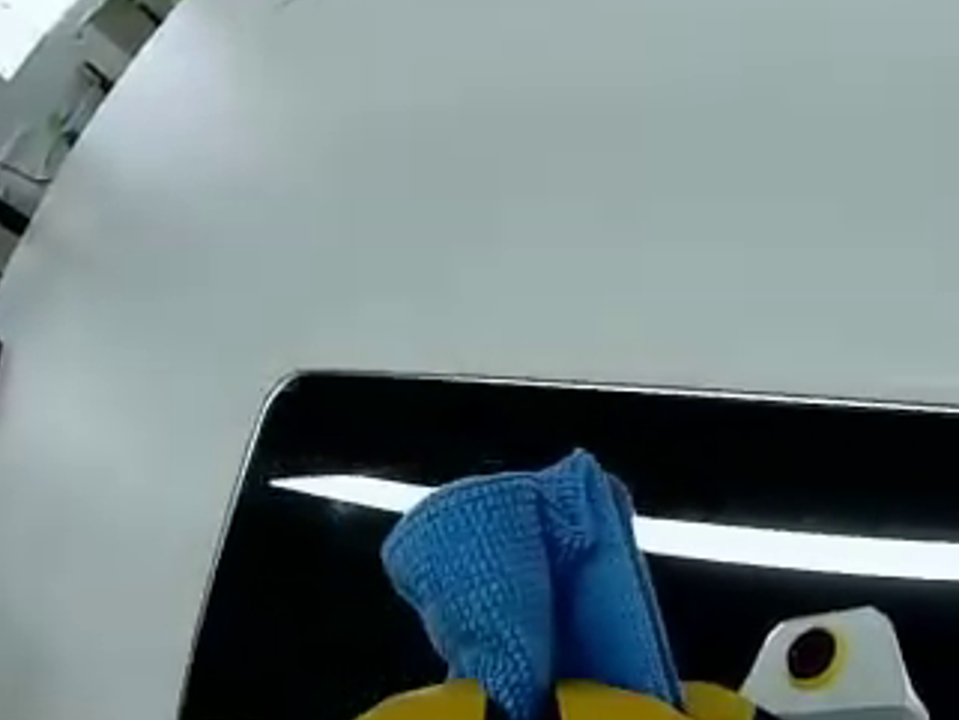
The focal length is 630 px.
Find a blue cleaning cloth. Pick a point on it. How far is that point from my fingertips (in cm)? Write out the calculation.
Where the fingertips would meet: at (542, 655), depth ≈ 12.8 cm
Blue cleaning cloth: at (533, 575), depth ≈ 10.2 cm
Ahead = object depth - fingertip depth = 10.2 - 12.8 = -2.6 cm
Right of the fingertips ≈ -0.4 cm
Down from the fingertips ≈ -2.6 cm
Straight-line distance = √(ahead² + right² + down²) = √((-2.6)² + (-0.4)² + (-2.6)²) = 3.7 cm
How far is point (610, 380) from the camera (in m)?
0.158
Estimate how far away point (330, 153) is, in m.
0.275
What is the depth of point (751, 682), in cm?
10.5
